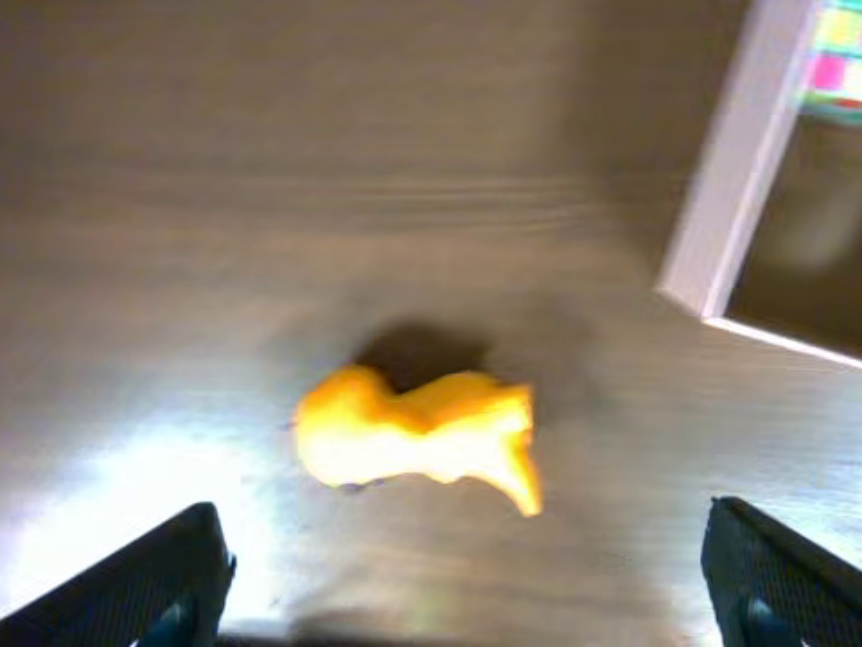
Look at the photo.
Q1. distance left right from fingers to the yellow toy animal at (419, 437)? Round it.
A1. 0.03 m left.

Q2. how far forward along the approach axis is the yellow toy animal at (419, 437) relative to the finger tips
Round it.
A2. Approx. 0.19 m.

